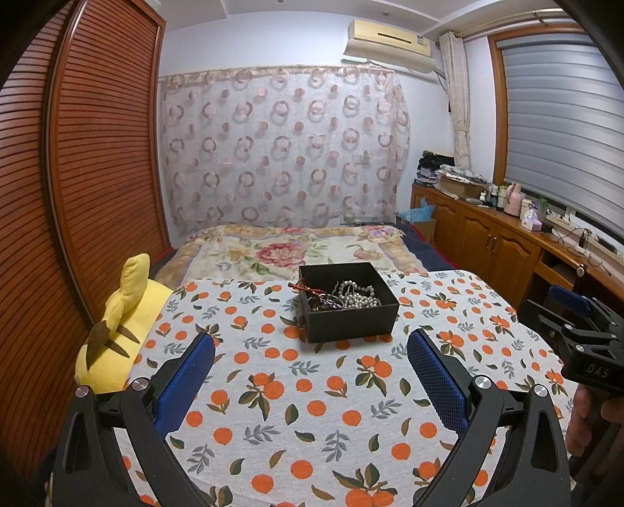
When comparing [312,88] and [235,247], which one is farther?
[312,88]

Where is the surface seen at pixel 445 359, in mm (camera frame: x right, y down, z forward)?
(51, 36, 76)

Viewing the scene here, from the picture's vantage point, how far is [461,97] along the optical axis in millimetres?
1474

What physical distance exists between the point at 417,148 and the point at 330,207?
1.09m

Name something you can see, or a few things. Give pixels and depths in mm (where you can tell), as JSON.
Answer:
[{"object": "red cord", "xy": [302, 287]}, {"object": "counter", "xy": [296, 409], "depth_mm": 230}, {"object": "pearl necklace", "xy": [357, 295]}]

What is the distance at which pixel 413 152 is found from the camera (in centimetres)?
204.6

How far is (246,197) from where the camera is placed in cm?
205.1

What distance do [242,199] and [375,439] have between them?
2130 millimetres

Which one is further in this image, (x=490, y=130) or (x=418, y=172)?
(x=418, y=172)

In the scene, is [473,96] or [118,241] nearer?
[118,241]

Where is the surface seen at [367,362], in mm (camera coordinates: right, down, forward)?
(74, 127, 292)

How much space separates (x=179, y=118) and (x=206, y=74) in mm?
471

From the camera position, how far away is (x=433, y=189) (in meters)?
1.91

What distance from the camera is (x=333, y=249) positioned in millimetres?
1300

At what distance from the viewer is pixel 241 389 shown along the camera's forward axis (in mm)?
250

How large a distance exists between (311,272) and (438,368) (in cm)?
33.8

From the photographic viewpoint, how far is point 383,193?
216.4cm

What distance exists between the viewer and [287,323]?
14.22 inches
